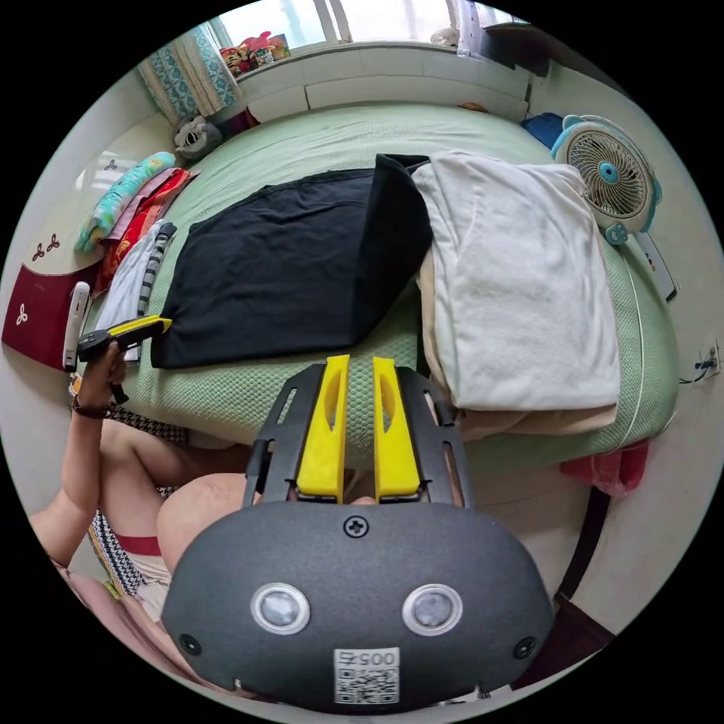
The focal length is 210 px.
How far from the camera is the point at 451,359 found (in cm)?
13.0

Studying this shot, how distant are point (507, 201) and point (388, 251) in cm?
12.7

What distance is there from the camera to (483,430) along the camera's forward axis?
0.415 feet

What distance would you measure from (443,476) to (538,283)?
154 millimetres

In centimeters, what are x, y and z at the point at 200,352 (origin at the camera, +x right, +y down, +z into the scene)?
(-22.4, -1.9, 23.8)

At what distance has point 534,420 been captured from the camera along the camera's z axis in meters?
0.123

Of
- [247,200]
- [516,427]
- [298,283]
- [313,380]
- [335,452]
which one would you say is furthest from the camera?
[247,200]

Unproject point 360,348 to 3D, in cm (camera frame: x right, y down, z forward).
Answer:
(-0.3, -1.7, 20.3)

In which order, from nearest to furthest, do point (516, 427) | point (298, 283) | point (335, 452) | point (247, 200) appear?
1. point (335, 452)
2. point (516, 427)
3. point (298, 283)
4. point (247, 200)

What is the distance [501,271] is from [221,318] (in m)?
0.317

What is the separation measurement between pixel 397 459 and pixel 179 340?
0.358 meters

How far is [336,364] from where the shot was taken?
0.108 m

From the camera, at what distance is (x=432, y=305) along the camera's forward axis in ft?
0.489

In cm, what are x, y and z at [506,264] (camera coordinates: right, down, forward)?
(10.6, -7.6, 12.5)

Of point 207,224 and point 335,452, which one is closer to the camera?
point 335,452

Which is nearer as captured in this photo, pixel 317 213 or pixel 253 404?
pixel 253 404

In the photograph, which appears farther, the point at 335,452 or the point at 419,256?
the point at 419,256

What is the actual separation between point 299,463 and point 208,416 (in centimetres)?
24.0

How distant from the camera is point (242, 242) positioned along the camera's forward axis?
27.7cm

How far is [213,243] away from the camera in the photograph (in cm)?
29.0

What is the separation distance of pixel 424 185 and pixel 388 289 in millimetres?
120

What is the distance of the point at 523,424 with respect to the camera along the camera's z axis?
0.414 ft

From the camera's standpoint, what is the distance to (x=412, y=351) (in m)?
0.192
